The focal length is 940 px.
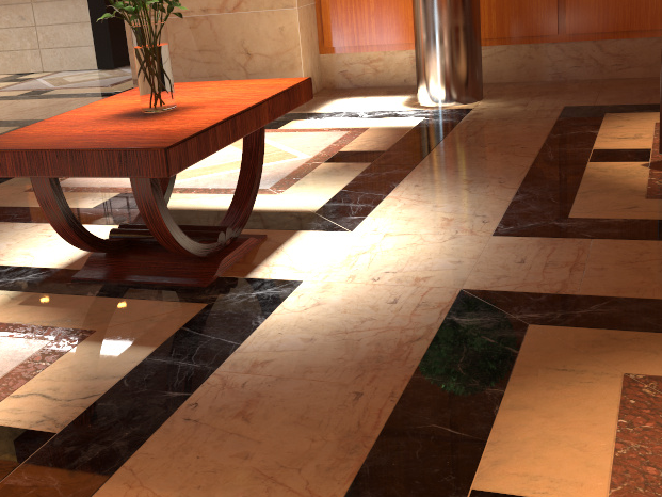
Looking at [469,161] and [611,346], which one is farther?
[469,161]

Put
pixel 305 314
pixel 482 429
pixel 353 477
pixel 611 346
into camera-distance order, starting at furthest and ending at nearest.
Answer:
pixel 305 314
pixel 611 346
pixel 482 429
pixel 353 477

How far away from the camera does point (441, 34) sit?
5495mm

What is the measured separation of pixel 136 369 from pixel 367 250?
3.46 feet

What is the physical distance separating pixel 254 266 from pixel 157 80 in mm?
695

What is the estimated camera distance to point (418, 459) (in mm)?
1966

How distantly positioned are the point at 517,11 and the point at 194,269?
370cm

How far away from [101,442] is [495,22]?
4.69 metres

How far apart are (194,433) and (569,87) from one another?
4.34 metres

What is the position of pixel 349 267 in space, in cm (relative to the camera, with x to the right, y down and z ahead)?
(6, 6, 310)

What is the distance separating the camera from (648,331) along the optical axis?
8.11 feet

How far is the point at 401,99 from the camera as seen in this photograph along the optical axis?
5977mm

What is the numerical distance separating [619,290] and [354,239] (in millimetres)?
976

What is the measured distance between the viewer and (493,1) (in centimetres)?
607

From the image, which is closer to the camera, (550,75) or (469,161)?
(469,161)

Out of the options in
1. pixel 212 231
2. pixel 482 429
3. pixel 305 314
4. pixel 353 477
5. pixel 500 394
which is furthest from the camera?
pixel 212 231

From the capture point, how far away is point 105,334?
2.71 meters

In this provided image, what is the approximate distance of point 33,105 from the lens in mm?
7195

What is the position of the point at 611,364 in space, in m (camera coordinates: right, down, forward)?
(0.66, 0.27, 2.31)

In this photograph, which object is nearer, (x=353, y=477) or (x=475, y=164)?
(x=353, y=477)

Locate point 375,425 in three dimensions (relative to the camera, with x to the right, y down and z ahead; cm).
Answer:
(10, 39, 211)

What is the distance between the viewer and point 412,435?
206 centimetres

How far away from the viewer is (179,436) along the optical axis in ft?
6.94
